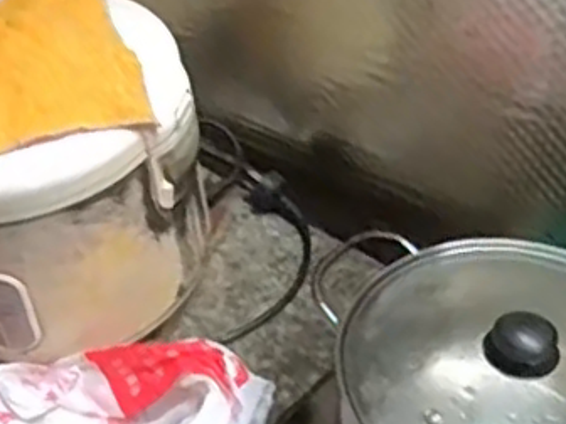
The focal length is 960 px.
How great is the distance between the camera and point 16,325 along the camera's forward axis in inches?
28.76

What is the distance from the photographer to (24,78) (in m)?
0.677

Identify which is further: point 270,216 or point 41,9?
point 270,216

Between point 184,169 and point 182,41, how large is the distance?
317mm

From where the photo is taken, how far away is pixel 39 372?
75.9 cm

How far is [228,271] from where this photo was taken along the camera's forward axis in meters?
0.884

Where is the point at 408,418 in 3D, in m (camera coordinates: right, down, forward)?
(0.075, 0.124, 0.584)

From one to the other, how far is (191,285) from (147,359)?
0.120m

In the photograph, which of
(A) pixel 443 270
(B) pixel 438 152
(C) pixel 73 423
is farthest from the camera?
(B) pixel 438 152

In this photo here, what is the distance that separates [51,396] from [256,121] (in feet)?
1.355

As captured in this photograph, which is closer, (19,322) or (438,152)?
(19,322)

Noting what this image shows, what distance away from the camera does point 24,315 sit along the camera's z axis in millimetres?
723

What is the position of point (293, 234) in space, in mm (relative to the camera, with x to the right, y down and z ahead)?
(10, 22, 946)

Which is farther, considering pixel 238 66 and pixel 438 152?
pixel 238 66

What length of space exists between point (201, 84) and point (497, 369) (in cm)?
55.5

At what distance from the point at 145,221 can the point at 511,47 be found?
11.88 inches

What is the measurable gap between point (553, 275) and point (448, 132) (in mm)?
208

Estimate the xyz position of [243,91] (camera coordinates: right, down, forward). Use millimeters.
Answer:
(-43, -130, 1040)

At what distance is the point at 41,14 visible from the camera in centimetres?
73.0

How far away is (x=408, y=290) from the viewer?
0.670m

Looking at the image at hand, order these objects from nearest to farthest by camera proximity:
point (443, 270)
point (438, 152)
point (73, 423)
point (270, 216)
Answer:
point (443, 270) < point (73, 423) < point (438, 152) < point (270, 216)

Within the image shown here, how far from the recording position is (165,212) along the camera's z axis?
0.744 metres

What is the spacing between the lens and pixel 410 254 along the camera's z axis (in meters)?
0.693
